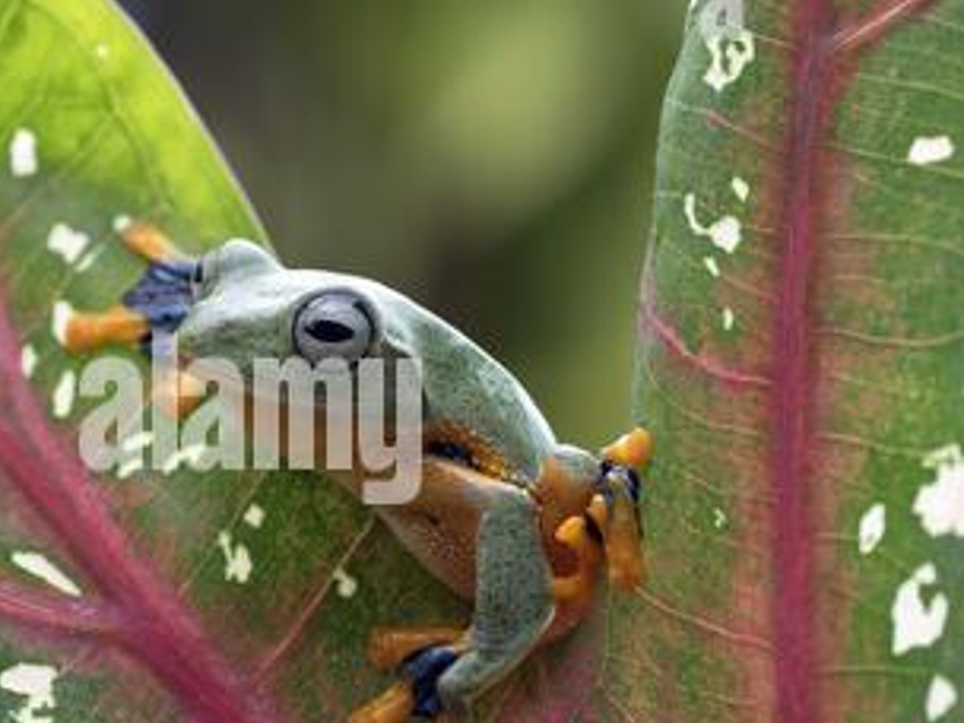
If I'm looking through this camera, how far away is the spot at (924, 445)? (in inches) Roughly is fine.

10 inches

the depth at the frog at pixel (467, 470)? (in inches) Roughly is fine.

12 inches

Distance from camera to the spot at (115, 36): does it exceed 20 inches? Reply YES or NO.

NO

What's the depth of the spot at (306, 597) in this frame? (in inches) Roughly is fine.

11 inches

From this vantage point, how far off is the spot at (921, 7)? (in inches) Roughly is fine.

10 inches

